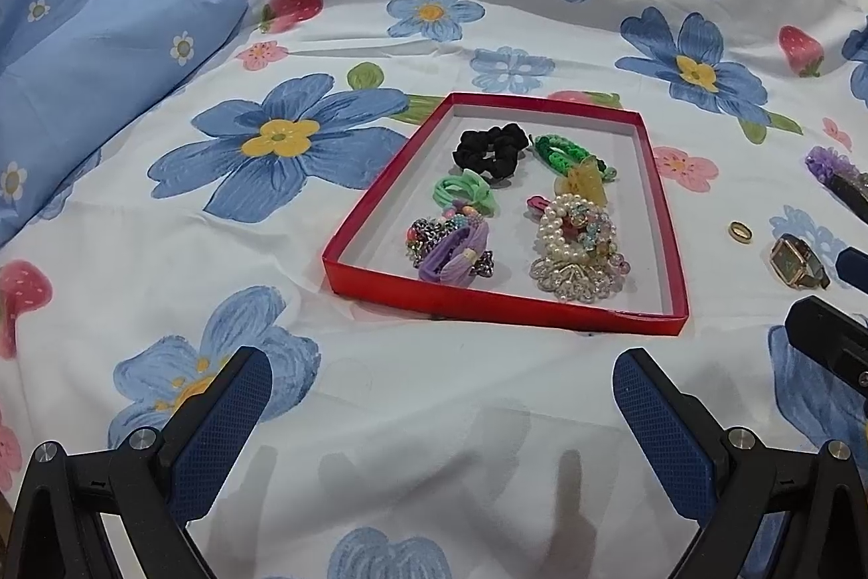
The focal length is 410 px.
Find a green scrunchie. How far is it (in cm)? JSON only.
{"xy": [466, 185], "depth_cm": 32.0}
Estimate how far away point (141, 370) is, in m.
0.17
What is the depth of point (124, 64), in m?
0.39
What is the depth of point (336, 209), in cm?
29.9
